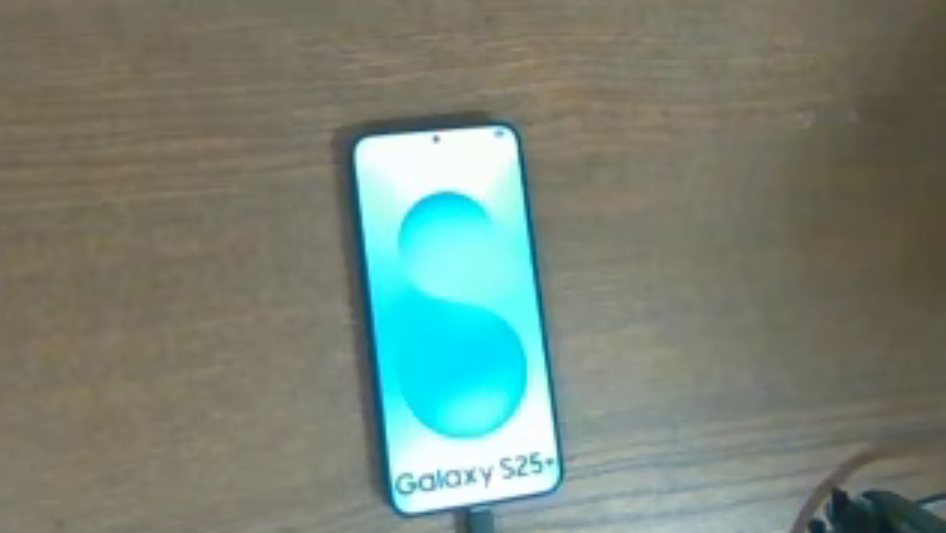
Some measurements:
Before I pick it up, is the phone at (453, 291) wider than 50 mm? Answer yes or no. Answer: yes
